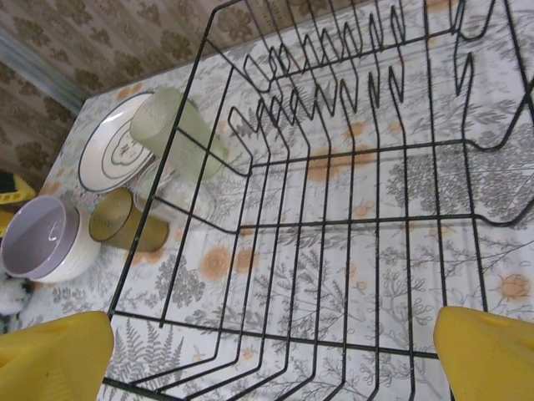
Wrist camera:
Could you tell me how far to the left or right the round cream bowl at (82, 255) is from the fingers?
left 256 millimeters
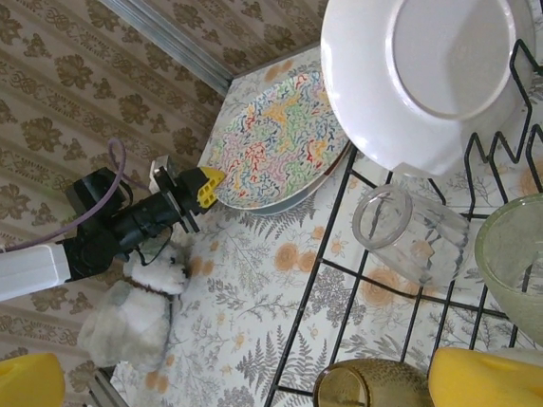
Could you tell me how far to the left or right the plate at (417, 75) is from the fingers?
right 133 millimeters
